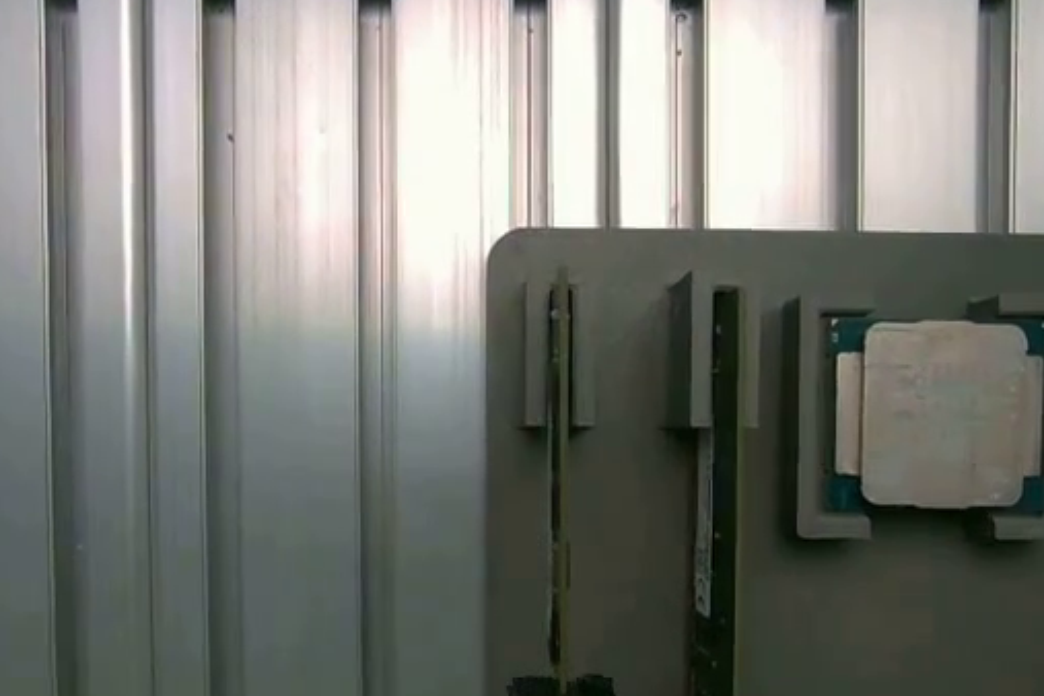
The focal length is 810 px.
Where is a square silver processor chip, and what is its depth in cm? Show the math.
Position in the image: (942, 416)
Edge pixels: (945, 510), (955, 323)
Size in pixels = sqrt((955 - 945)^2 + (510 - 323)^2) = 187 px
Physical size ≈ 4.3 cm
Depth = focal length * physical size / size in pixels = 810 * 4.3 / 187 = 18.6 cm
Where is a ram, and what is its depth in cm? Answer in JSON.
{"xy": [557, 493], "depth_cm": 19.9}
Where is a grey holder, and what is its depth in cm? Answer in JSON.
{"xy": [639, 573], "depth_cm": 20.0}
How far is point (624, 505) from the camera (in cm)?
20.0
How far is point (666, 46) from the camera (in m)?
0.206
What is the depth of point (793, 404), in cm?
19.2
